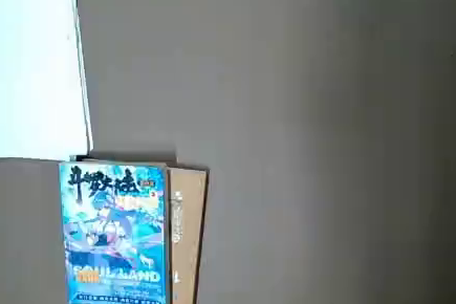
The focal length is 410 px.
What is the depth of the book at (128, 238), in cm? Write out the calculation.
Actual size ≈ 14.7 cm
Opposite edges: (64, 240), (168, 238)
Apparent size = √((168 − 64)² + (240 − 238)²) = 104 px
Distance from the camera = focal length × actual size ÷ apparent size = 410 × 14.7 ÷ 104 = 58.0 cm
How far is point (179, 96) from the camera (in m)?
0.544
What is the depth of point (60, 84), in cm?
54.9
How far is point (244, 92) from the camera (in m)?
0.538
